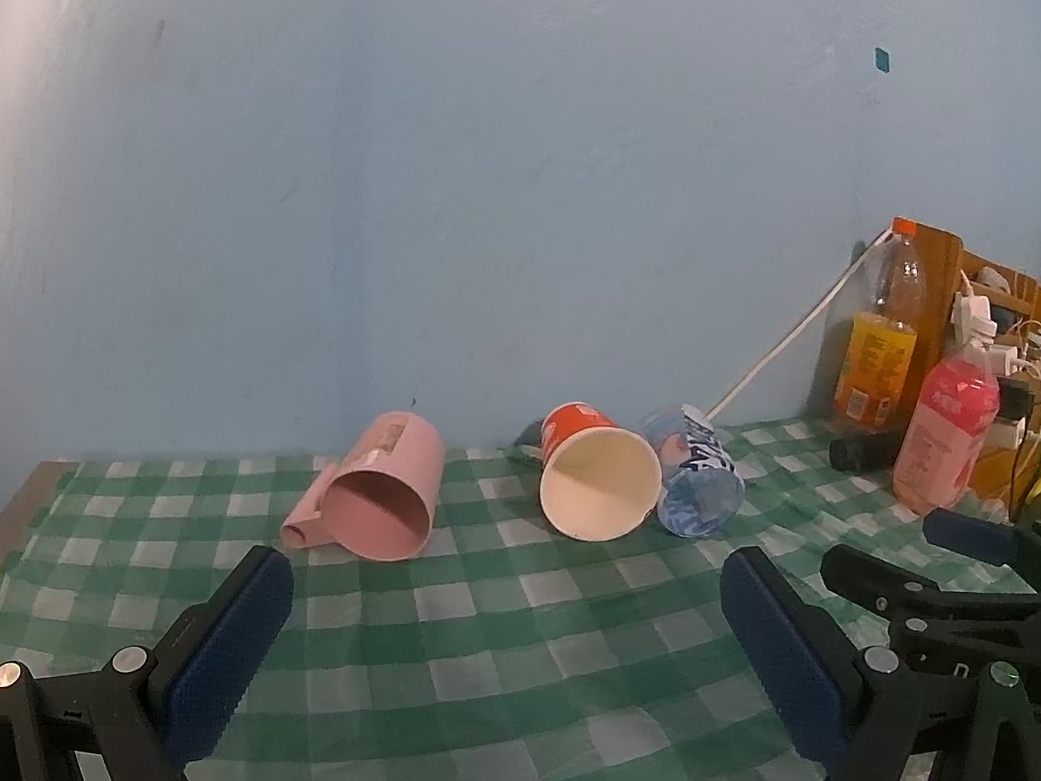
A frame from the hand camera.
**how long is the thing, the pink cup at <379, 505>
(Unit: cm) Answer in JSON.**
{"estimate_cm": 10.8}

**Estimate depth: the orange paper cup at <602, 474>. (Unit: cm) Answer in JSON.**
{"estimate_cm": 37.0}

**Between the pink cup at <379, 505> and the orange paper cup at <602, 474>, what's the distance? (Unit: cm) Answer in JSON.**
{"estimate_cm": 16.3}

**If I'm looking through this camera, how far away is the pink cup at <379, 505>? (Unit: cm) Answer in JSON.**
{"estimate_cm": 35.7}

